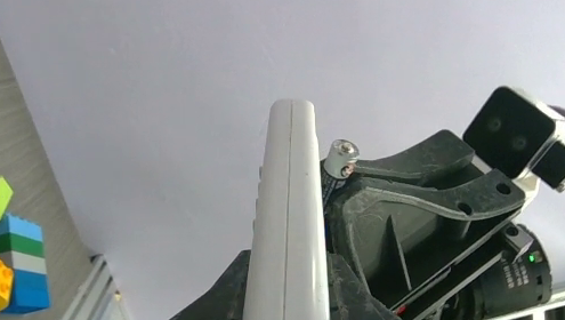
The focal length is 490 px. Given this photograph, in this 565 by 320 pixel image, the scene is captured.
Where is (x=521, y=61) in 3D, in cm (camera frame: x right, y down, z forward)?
(38.5, -15.8, 79.5)

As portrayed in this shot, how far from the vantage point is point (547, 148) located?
0.267 meters

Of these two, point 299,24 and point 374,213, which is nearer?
point 374,213

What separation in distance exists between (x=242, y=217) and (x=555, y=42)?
0.579 meters

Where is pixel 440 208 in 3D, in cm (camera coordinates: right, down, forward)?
(6.7, 2.1, 20.7)

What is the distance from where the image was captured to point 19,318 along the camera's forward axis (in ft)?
1.776

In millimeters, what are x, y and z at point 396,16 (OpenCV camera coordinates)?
(174, -216, 761)

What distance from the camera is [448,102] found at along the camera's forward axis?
2.625 ft

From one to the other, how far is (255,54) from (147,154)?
0.226 meters

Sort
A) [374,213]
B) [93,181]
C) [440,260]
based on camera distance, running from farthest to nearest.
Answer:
[93,181] > [440,260] > [374,213]

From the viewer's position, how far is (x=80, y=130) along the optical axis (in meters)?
0.753

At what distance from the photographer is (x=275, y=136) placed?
152 mm

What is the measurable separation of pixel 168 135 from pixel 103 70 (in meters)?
0.130

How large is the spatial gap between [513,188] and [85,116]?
656 millimetres

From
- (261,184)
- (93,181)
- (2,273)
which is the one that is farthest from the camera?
(93,181)

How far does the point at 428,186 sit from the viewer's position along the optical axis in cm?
24.0

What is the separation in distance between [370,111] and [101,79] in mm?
411

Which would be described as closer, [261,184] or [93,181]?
[261,184]

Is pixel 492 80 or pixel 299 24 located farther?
pixel 492 80

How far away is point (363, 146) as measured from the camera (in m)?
0.805

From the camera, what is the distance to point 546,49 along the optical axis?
794mm

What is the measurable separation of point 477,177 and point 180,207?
0.605 m

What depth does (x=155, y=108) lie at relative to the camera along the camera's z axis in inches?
29.80
